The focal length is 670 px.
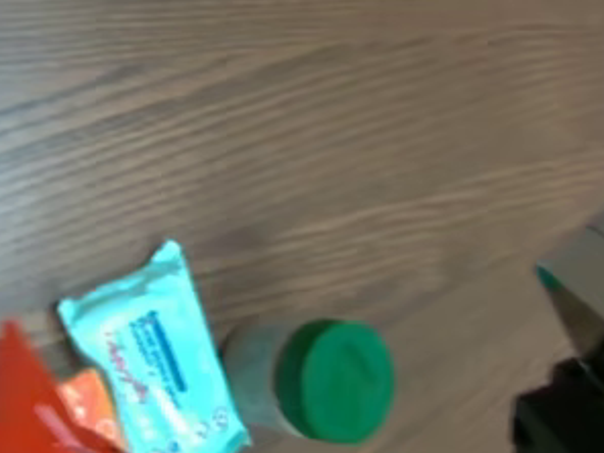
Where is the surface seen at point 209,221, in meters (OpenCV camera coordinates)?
(-0.058, -0.003, 0.407)

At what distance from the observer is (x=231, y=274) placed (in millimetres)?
414

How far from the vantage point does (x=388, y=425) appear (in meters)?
0.484

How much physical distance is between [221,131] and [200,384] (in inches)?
6.23

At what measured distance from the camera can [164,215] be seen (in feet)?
1.273

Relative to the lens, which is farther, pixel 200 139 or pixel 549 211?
pixel 549 211

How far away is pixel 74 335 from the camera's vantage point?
1.072 feet

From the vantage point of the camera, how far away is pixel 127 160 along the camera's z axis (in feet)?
1.239

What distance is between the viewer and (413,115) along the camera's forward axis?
532 millimetres

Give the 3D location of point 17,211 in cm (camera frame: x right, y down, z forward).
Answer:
(-14.9, -0.8, 33.5)

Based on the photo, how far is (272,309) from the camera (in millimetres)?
430

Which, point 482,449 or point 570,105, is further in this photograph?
point 570,105

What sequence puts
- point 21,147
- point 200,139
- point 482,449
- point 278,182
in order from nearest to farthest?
point 21,147 → point 200,139 → point 278,182 → point 482,449

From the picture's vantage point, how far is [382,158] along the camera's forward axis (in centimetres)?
50.7

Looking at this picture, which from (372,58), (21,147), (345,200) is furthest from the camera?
(372,58)

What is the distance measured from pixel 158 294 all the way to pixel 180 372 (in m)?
0.045

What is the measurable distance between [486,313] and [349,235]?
0.525 feet

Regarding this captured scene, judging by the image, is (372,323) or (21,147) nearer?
(21,147)

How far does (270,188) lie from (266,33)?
0.104 m

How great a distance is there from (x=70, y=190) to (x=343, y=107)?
8.44 inches

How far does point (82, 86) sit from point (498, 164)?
36.9 cm

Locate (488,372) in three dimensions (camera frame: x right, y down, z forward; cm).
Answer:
(15.2, 12.1, 55.9)

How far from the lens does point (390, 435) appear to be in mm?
484
